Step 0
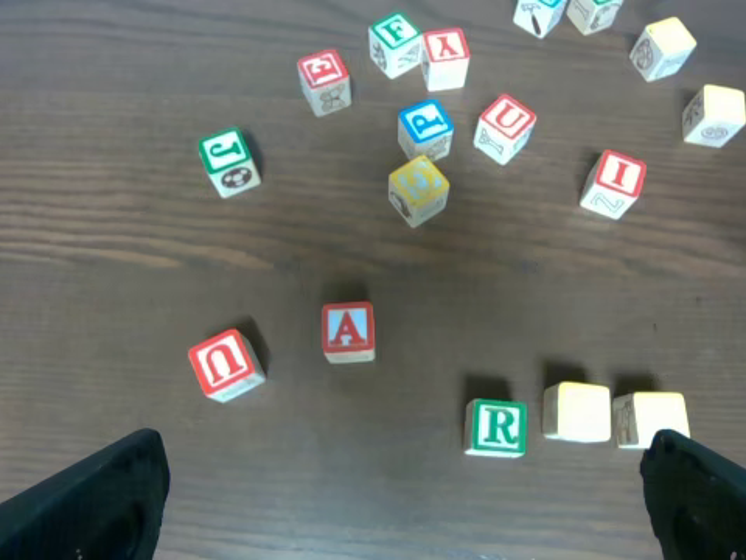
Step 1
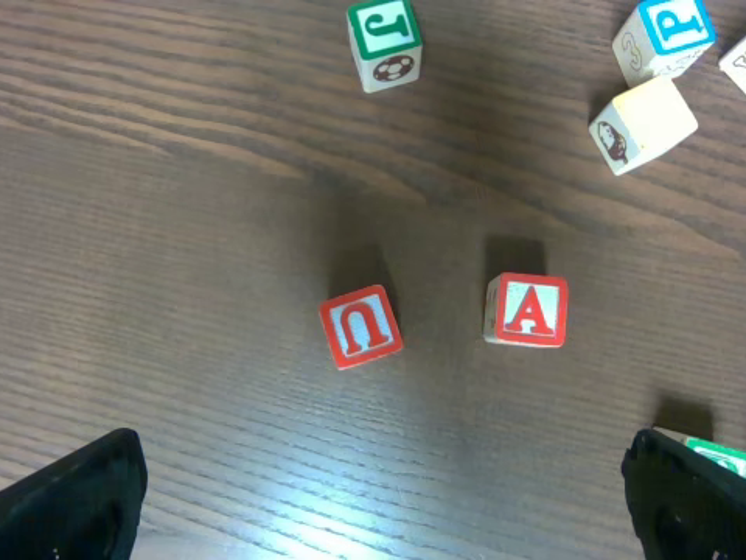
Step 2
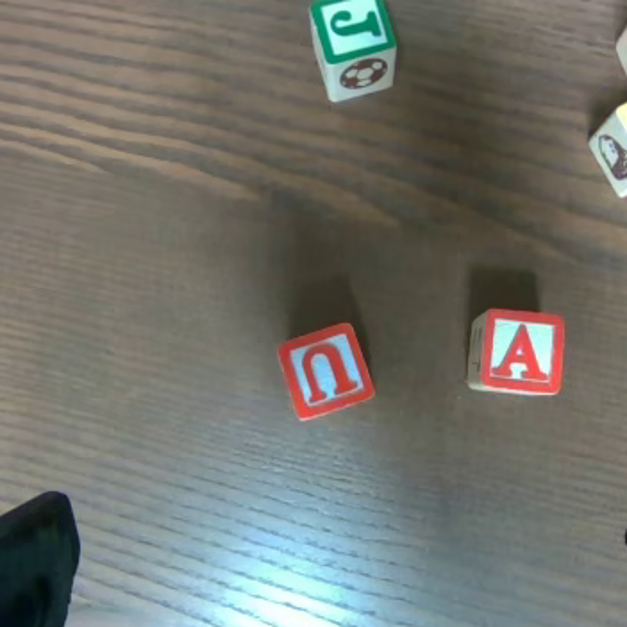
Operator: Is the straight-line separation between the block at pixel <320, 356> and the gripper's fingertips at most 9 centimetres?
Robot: Nope.
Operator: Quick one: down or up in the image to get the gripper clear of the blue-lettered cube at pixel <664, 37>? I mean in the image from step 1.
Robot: down
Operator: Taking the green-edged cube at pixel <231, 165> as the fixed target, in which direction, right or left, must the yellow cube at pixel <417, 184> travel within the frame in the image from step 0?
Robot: left
